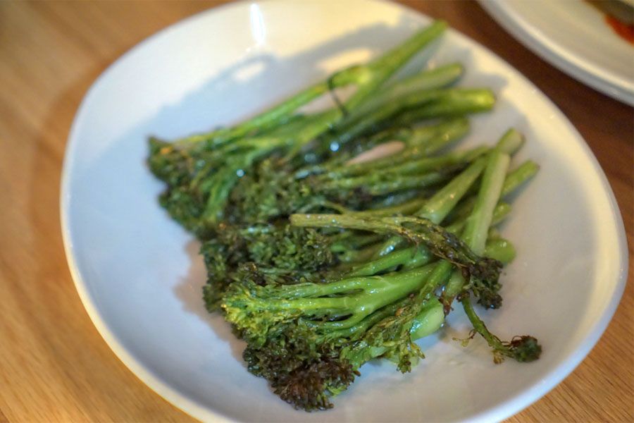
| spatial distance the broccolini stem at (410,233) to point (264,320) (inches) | 3 |
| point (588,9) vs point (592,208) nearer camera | point (592,208) |
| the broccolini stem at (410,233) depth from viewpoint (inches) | 11 |
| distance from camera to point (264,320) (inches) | 10 |
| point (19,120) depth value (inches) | 15 |
